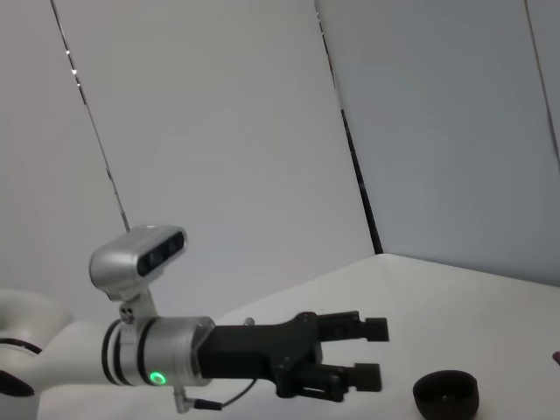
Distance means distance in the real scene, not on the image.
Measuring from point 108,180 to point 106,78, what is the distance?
0.15m

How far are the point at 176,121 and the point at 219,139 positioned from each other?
0.237 ft

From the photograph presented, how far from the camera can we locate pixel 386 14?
2.451 ft

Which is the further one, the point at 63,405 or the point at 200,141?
the point at 200,141

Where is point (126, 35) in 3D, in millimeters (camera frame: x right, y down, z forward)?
(-232, -256, 778)

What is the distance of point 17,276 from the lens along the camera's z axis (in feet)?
2.47

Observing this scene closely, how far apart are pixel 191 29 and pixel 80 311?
45.6 centimetres

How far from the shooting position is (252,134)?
2.836 feet

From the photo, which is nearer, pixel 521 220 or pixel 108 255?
pixel 108 255

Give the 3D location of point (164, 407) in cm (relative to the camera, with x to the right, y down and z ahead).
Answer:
(-13.5, 21.7, 59.1)

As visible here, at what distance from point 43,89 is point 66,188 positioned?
0.459 ft

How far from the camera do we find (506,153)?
2.107ft

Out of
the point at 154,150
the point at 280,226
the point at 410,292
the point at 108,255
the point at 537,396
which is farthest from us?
the point at 280,226

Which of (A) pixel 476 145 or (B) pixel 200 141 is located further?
(B) pixel 200 141

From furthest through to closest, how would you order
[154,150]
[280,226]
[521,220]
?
[280,226]
[154,150]
[521,220]

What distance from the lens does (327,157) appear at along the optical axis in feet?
3.02

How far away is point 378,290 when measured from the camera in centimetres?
77.7

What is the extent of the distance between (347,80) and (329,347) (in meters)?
0.46

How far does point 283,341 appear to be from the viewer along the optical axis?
1.279ft

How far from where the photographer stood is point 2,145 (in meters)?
0.73

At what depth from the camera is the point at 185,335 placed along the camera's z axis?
39.9cm

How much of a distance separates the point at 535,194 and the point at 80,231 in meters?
0.61

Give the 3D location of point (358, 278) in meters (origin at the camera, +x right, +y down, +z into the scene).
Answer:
(0.118, 0.110, 0.861)
